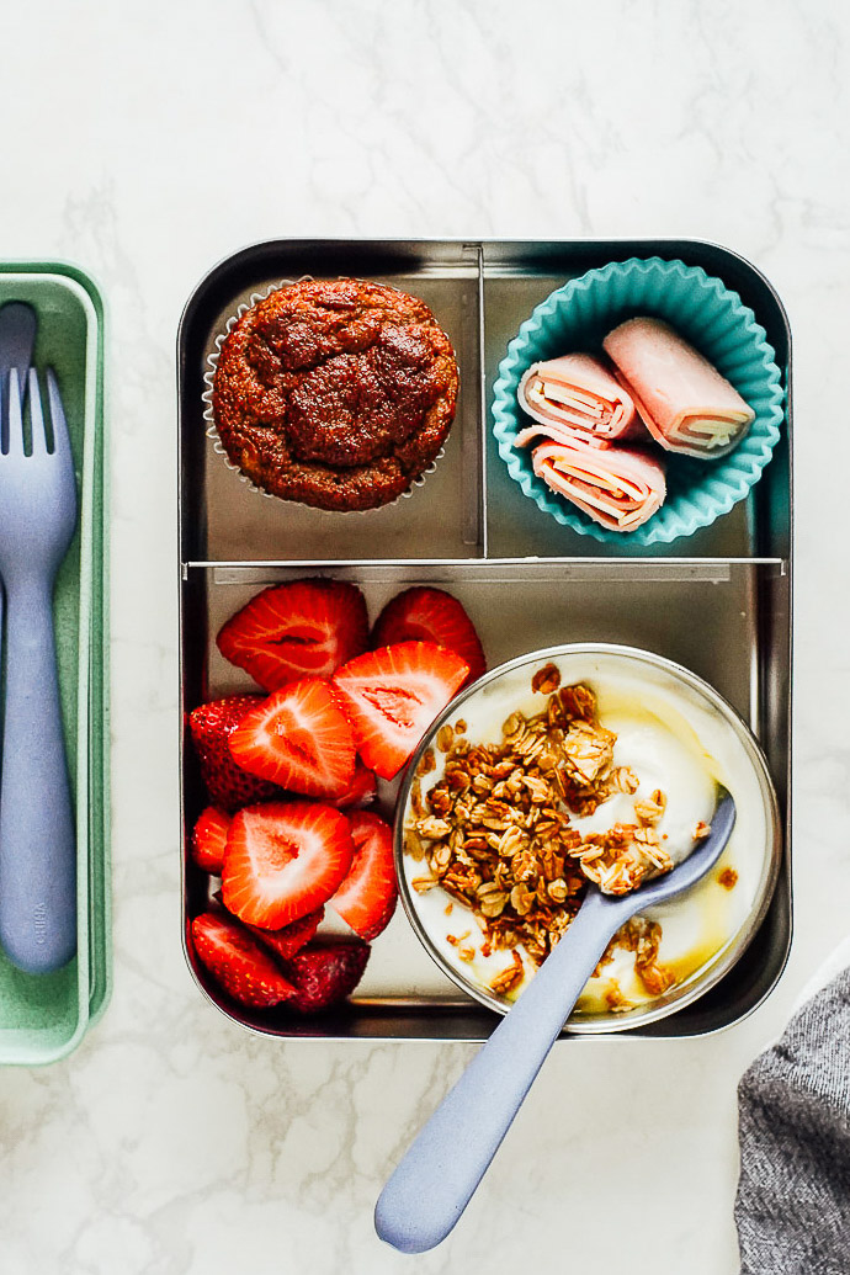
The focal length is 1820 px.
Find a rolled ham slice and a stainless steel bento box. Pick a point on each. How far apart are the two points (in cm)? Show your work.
Rolled ham slice: at (676, 391), depth ≈ 45.4 cm
Stainless steel bento box: at (490, 578), depth ≈ 49.0 cm
Difference across the image ≈ 6.4 cm
Depth difference = 49.0 − 45.4 = 3.6 cm
Distance = √(difference across the image² + depth difference²) = √(6.4² + 3.6²) = 7.3 cm
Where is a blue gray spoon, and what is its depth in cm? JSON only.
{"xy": [516, 1060], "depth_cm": 43.3}
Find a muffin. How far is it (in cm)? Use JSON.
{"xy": [335, 392], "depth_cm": 45.3}
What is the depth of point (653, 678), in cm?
46.4
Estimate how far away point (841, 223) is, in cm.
50.2
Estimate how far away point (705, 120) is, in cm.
50.2
